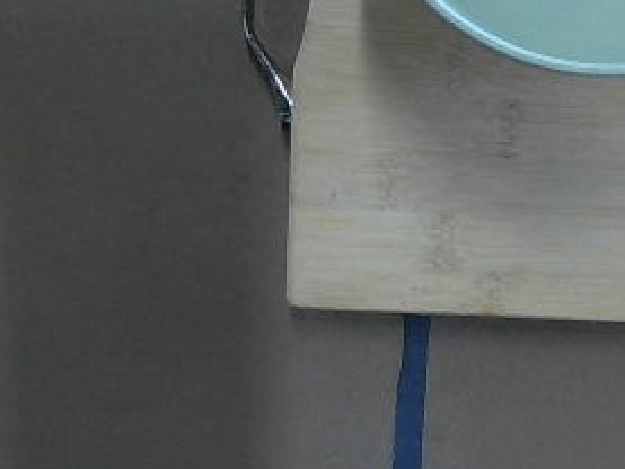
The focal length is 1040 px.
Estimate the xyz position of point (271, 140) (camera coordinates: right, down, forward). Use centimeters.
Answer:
(-1.4, -3.2, 35.9)

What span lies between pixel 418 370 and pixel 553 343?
48 mm

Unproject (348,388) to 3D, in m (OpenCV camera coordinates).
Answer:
(0.013, 0.053, 0.368)

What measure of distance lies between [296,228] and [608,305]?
107mm

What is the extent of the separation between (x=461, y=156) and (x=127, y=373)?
0.138 metres

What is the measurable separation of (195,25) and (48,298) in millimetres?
106

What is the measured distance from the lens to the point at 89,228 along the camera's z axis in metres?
0.371

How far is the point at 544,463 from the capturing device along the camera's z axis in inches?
14.36

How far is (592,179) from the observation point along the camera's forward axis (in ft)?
1.105

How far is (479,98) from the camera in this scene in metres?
0.336

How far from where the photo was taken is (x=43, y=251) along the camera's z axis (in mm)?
373

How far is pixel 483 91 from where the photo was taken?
33.6cm

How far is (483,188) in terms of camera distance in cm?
34.1

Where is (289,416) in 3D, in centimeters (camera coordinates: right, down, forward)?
(-0.7, 6.2, 37.2)

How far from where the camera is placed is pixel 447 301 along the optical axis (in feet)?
1.142

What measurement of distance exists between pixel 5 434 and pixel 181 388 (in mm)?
63

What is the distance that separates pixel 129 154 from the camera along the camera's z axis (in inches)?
14.38

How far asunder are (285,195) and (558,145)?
0.310 feet
